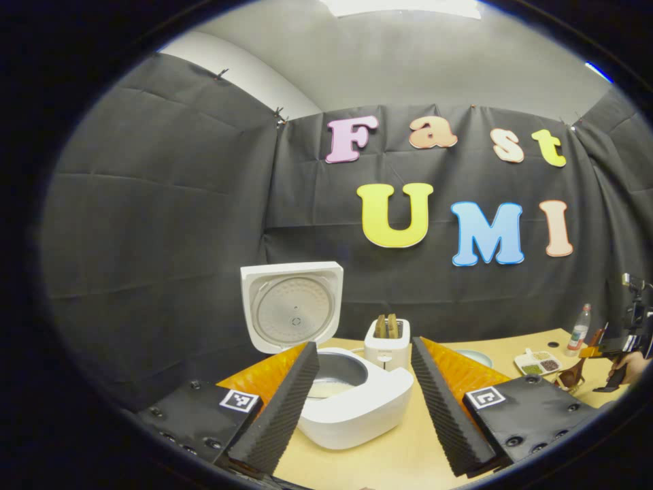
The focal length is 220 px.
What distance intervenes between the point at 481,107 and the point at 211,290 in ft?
6.035

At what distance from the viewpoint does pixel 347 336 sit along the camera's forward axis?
99.9 cm

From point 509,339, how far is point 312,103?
3.902 m

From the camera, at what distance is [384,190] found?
98.1 cm

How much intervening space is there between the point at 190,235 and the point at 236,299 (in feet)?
1.388

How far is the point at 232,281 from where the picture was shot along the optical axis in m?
1.007

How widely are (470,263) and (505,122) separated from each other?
0.996 m

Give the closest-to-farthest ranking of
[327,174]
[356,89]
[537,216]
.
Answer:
1. [537,216]
2. [327,174]
3. [356,89]

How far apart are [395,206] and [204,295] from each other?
0.996 metres

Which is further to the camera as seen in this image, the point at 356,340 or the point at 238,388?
the point at 356,340

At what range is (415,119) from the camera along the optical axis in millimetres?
946

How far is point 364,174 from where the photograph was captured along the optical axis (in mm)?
1038

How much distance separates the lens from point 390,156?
0.991 metres

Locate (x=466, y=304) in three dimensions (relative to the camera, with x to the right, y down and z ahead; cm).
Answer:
(61.4, 30.5, 78.9)

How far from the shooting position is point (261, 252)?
3.914ft

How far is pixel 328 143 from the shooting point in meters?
1.149

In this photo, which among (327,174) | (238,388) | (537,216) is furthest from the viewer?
(327,174)

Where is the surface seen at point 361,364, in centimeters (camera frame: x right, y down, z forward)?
(7.7, 34.2, 46.7)

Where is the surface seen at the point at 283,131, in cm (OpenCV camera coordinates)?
(-32.5, -88.4, 130.5)

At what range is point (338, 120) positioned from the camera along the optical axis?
114.6cm

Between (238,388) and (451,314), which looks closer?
(238,388)

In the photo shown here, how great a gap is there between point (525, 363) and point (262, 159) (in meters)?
1.695
